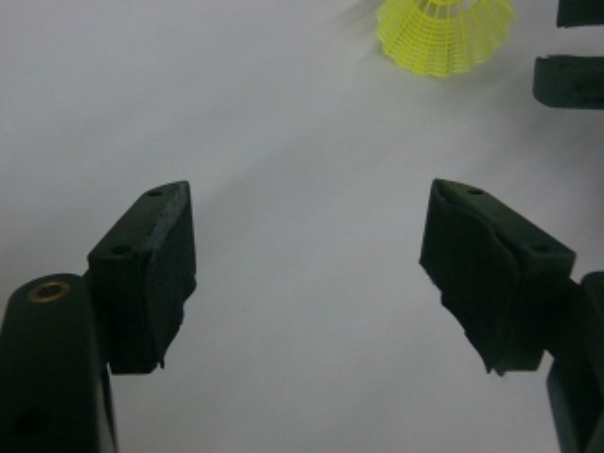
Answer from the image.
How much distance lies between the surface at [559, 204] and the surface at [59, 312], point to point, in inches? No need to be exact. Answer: About 11 in.
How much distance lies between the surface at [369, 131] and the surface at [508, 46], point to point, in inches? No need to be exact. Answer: About 4 in.
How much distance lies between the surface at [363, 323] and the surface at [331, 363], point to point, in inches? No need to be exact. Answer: About 1 in.
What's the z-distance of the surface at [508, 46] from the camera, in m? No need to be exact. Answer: 0.26 m or so.
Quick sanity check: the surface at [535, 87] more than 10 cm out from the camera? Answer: Yes
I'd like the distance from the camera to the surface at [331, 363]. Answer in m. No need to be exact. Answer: Depth: 0.21 m.
